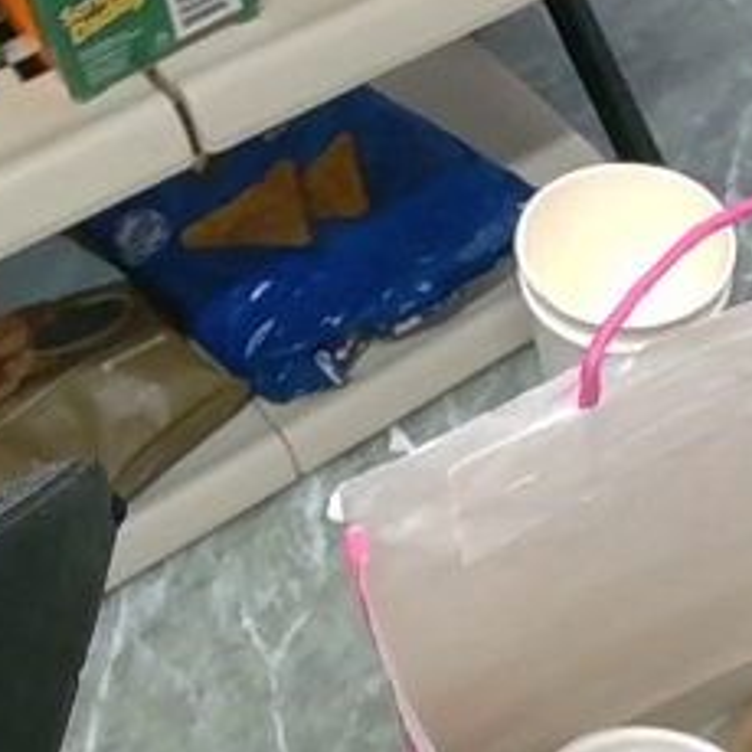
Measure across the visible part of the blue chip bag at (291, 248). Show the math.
True size ~ 16.3 cm
Edges: (187, 323), (450, 134)
Size in pixels = sqrt((450 - 187)**2 + (323 - 134)**2) = 324 px
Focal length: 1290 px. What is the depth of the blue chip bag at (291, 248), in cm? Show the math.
Distance from the camera = focal length * true size / size in pixels = 1290 * 16.3 / 324 = 64.9 cm
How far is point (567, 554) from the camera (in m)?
0.35
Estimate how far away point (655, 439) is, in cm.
33.6
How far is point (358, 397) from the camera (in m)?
0.60
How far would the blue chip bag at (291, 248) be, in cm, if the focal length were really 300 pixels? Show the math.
Distance from the camera = focal length * true size / size in pixels = 300 * 16.3 / 324 = 15.1 cm
